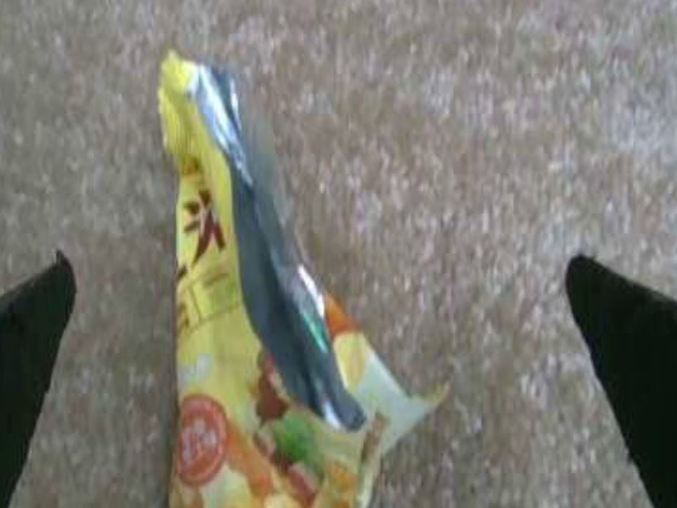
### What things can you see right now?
A wrapper, a speckled surface and my gripper tips

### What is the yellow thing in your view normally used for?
Packaging food

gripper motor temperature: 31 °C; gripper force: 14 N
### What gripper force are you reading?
14 N

### Is the spot at (502, 421) set back farther from the camera than the spot at (625, 122)?
no

### Checking: how far is the spot at (637, 210) from my camera right now?
0.172 m

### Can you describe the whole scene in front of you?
A torn, mostly yellow food wrapper with a silvery inside lies on a speckled brownish-grey surface. The dark tips of my gripper show at the left and right edges, and the picture is a little blurry.

